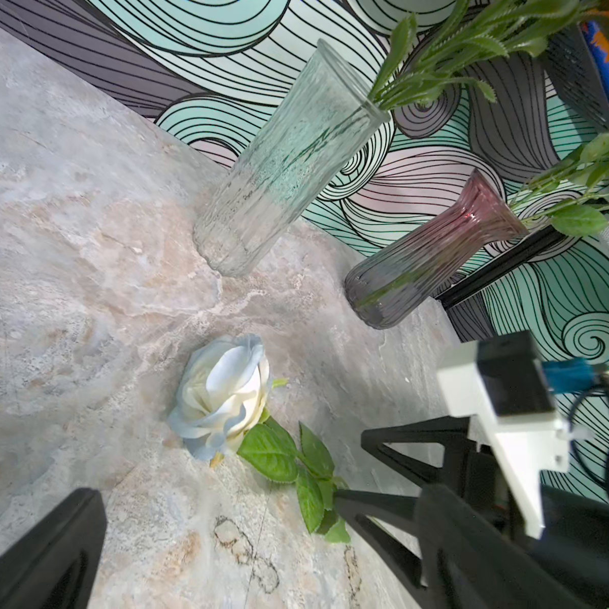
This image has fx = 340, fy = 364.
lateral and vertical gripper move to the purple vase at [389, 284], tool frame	18.4 cm right / 9.9 cm down
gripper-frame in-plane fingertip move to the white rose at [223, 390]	2.4 cm left / 5.6 cm down
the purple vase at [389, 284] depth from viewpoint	48.3 cm
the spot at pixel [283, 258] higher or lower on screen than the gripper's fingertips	Higher
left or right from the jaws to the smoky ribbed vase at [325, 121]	Right
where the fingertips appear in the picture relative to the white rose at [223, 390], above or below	Below
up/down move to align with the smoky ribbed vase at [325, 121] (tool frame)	9.1 cm up
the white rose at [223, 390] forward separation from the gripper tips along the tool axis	11.5 cm
